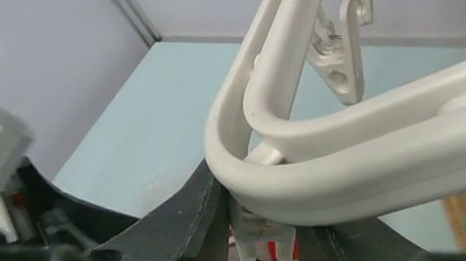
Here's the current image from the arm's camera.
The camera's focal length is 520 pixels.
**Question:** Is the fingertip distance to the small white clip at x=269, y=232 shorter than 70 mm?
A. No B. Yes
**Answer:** B

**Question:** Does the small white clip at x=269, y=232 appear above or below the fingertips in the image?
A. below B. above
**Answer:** A

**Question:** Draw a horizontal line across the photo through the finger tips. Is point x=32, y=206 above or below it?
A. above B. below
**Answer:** B

